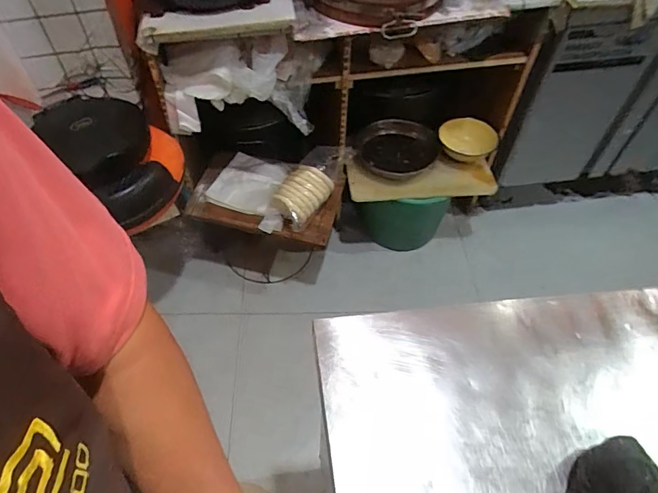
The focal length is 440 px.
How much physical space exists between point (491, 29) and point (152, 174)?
76.5cm

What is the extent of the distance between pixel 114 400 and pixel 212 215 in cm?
100.5

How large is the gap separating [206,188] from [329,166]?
1.233ft

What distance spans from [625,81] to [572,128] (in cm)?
16.4

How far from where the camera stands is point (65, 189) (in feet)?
0.843

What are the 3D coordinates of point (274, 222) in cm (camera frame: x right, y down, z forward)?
(-15.7, -6.9, 125.1)

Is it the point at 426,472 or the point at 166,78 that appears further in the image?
the point at 166,78

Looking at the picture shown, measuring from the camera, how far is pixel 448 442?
47.8cm

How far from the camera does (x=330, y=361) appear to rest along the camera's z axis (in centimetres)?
53.0

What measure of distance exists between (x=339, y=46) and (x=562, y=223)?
1023 millimetres

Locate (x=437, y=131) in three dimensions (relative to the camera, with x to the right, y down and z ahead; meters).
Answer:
(0.310, -0.334, 1.308)

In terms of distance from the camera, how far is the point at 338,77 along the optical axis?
1.078 meters

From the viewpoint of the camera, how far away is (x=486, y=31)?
915 mm

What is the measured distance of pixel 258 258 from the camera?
1.531 m

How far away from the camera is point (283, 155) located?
140.2cm

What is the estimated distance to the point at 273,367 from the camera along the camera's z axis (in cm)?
128.8

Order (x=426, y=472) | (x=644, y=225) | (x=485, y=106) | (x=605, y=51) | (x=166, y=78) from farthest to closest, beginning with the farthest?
1. (x=644, y=225)
2. (x=485, y=106)
3. (x=166, y=78)
4. (x=605, y=51)
5. (x=426, y=472)

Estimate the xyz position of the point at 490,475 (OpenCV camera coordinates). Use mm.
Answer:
(161, 232, 459)

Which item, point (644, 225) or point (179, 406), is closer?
point (179, 406)

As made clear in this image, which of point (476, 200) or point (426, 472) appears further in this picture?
point (476, 200)

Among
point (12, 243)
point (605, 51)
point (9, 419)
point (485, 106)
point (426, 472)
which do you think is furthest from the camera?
point (485, 106)

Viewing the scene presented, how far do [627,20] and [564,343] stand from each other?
1.912ft

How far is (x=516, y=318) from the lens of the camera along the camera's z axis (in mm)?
562
